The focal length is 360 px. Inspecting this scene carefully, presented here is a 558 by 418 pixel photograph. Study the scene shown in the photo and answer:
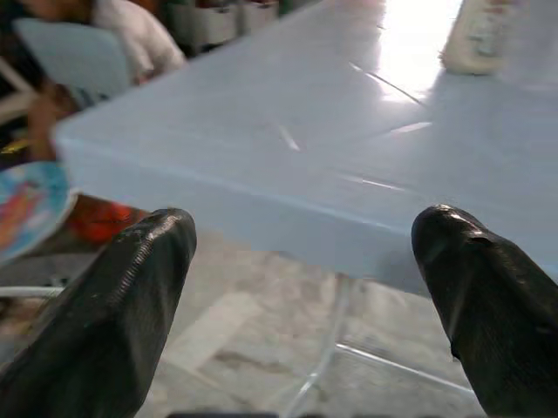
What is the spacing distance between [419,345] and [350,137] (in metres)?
0.815

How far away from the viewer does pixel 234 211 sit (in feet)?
0.672

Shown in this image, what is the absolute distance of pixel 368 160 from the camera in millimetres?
214

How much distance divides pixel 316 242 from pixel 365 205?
0.106 feet

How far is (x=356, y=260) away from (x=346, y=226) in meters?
0.020

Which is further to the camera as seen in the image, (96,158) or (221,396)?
(221,396)

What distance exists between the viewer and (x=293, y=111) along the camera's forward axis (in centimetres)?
26.6

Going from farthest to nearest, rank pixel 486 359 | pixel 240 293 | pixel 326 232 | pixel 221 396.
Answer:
1. pixel 240 293
2. pixel 221 396
3. pixel 326 232
4. pixel 486 359

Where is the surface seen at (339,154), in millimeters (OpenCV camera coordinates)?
(36, -32, 220)

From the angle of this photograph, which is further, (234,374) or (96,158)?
(234,374)

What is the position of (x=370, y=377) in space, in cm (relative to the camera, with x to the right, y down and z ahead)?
(21.0, 39.9, 83.4)

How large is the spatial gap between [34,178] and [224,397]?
71.7cm

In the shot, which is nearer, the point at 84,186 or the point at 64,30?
the point at 84,186

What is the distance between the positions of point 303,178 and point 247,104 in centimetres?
10.5

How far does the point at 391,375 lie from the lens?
835mm

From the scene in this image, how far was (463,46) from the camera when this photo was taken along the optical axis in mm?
319

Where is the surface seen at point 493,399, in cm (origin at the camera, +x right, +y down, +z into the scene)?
(4.1, 3.7, 6.8)

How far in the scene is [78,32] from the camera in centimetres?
93.7

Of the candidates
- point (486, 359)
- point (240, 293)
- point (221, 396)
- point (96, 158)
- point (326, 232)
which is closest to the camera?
point (486, 359)

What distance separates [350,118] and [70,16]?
3.289 ft

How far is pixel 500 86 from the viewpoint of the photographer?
1.007 feet

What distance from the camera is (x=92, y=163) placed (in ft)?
0.775

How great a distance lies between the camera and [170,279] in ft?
0.274
